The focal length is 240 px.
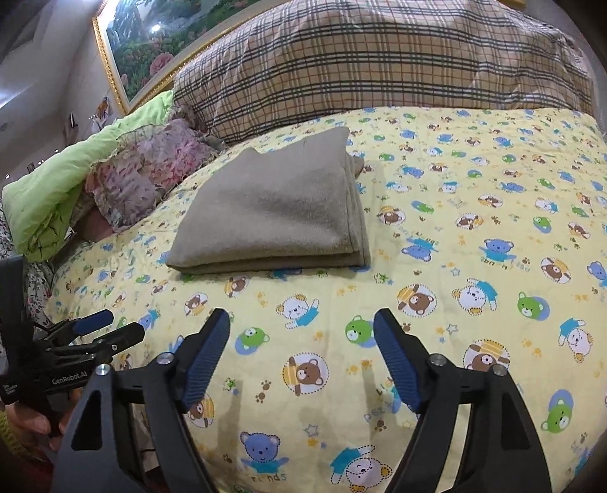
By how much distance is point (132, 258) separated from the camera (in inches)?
14.12

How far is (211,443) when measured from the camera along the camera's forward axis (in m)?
0.110

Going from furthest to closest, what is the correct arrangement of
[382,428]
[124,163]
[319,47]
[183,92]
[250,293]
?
[183,92]
[124,163]
[319,47]
[250,293]
[382,428]

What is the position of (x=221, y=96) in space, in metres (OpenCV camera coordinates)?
(-0.243, -0.451, 0.575)

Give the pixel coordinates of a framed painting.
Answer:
(149, 46)

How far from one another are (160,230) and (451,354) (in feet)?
1.664

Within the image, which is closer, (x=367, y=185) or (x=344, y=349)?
(x=344, y=349)

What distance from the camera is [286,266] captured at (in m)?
0.223

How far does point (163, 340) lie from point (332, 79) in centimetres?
62.0

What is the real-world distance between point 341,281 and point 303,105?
0.534m

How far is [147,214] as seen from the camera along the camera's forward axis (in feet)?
1.742

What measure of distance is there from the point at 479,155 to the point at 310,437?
16.46 inches

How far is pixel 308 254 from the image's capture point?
0.674 feet

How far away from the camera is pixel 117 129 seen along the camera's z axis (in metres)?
0.511

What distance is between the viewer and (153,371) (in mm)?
60

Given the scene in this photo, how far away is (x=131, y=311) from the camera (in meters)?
0.242

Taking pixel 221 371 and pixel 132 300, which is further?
pixel 132 300

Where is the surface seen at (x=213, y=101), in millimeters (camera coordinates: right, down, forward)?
(-279, -455, 600)
